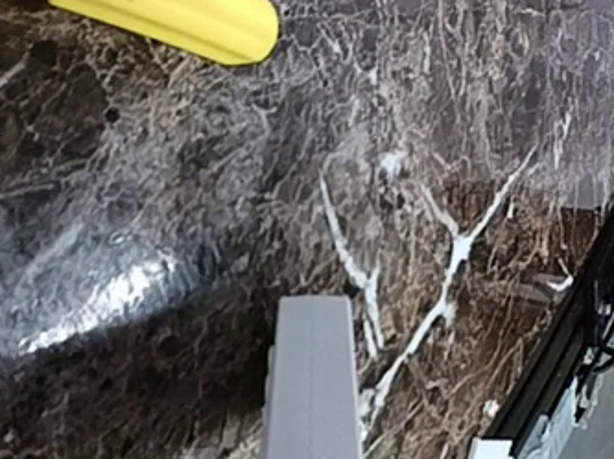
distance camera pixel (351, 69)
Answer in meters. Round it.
0.19 meters
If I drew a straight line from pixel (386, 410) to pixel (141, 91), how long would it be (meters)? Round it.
0.15 meters
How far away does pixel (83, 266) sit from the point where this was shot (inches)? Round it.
5 inches
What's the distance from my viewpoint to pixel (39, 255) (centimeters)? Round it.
12 centimeters
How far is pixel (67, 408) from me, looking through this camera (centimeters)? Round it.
13 centimeters
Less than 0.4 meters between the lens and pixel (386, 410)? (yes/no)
yes
